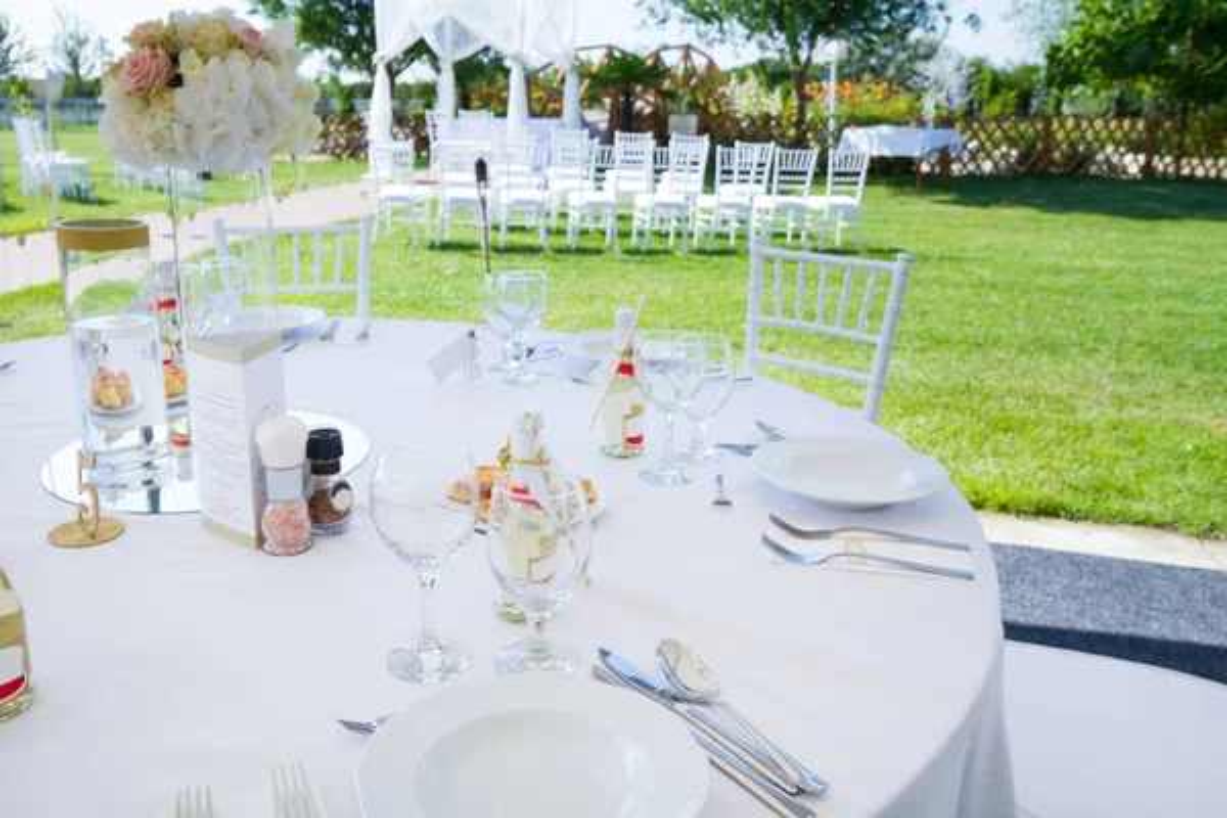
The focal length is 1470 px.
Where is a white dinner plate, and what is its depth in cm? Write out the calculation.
Position in the image: (849, 471)
Edges: (751, 461), (945, 479)
Apparent span = √((945 - 751)² + (479 - 461)²) = 195 px
Physical span ≈ 20.5 cm
Distance = focal length × physical span / apparent span = 1470 × 20.5 / 195 = 154.5 cm
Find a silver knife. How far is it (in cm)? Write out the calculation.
Position in the image: (698, 720)
Edges: (598, 651), (800, 792)
Apparent span = √((800 - 598)² + (792 - 651)²) = 246 px
Physical span ≈ 18.9 cm
Distance = focal length × physical span / apparent span = 1470 × 18.9 / 246 = 112.9 cm
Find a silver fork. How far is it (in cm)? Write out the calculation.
Position in the image: (861, 557)
Edges: (763, 542), (974, 575)
Apparent span = √((974 - 763)² + (575 - 542)²) = 214 px
Physical span ≈ 19.8 cm
Distance = focal length × physical span / apparent span = 1470 × 19.8 / 214 = 136.0 cm
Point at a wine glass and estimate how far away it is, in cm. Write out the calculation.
Position in the image: (426, 540)
Edges: (424, 446), (430, 679)
Apparent span = √((430 - 424)² + (679 - 446)²) = 233 px
Physical span ≈ 18.7 cm
Distance = focal length × physical span / apparent span = 1470 × 18.7 / 233 = 118.0 cm
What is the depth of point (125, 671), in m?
1.166
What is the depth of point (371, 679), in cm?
116.4
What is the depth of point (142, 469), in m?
1.524
